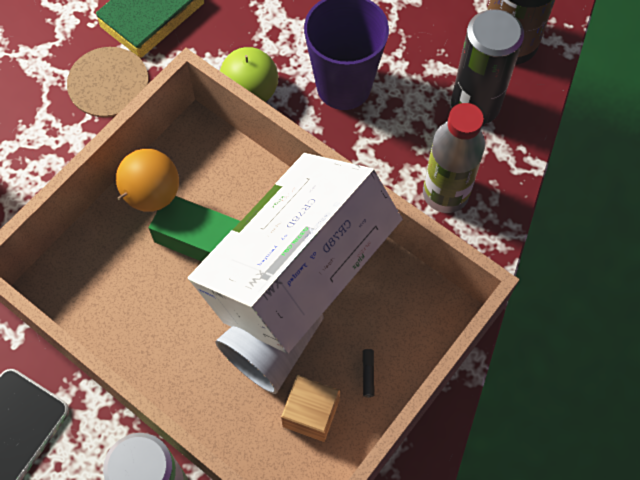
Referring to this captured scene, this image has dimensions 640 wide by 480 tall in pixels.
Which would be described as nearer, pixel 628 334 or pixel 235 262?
pixel 235 262

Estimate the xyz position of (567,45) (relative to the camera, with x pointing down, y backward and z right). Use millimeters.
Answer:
(-213, -1062, 271)

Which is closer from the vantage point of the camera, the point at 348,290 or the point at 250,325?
the point at 250,325

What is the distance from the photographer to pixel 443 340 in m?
0.92

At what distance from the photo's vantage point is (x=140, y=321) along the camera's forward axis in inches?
36.64

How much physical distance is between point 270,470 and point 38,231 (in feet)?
1.03

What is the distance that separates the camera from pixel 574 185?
1978 mm

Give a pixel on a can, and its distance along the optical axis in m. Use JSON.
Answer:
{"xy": [488, 61], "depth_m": 0.911}

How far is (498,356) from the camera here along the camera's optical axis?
183.2cm

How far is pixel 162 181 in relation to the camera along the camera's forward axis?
90.0 centimetres

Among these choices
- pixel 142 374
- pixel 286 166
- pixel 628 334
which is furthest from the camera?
pixel 628 334

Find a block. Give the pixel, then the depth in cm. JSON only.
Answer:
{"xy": [310, 408], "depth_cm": 85.6}

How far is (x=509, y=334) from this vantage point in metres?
1.85

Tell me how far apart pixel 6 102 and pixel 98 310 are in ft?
0.87

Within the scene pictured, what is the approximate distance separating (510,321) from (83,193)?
1104 millimetres

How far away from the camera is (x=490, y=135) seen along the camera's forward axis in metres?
1.02

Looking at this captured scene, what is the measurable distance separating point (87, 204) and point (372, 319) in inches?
12.11

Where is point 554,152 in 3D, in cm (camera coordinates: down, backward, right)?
(-18.1, -200.8, 48.5)

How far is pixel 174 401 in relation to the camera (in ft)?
2.95
